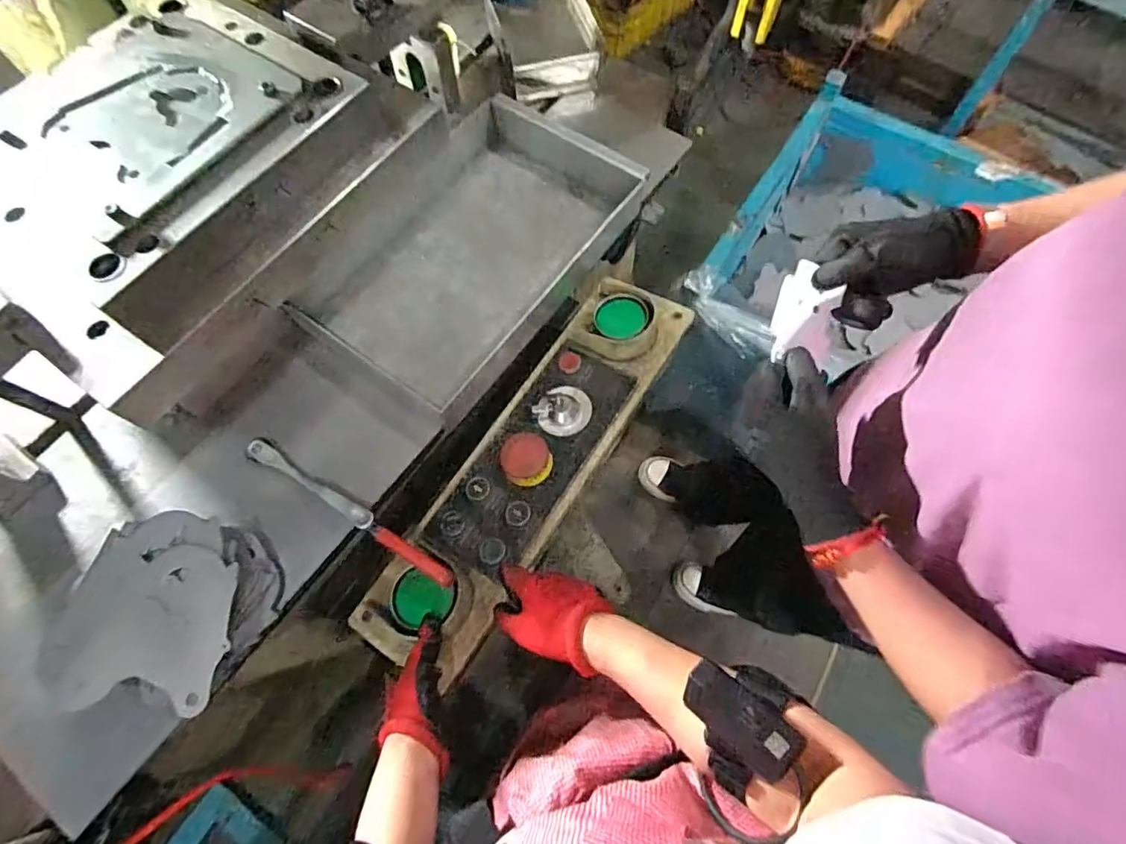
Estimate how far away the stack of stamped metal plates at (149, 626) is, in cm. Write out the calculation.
Edge pixels: (60, 614), (275, 614)
Actual size ≈ 20.0 cm
Apparent size = 275 − 60 = 215 px
Focal length ≈ 560 px
Distance = focal length × actual size ÷ apparent size = 560 × 20.0 ÷ 215 = 52.1 cm
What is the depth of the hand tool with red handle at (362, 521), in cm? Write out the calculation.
Edge pixels: (249, 442), (454, 580)
Actual size ≈ 25.3 cm
Apparent size = √((454 − 249)² + (580 − 442)²) = 247 px
Distance = focal length × actual size ÷ apparent size = 560 × 25.3 ÷ 247 = 57.4 cm
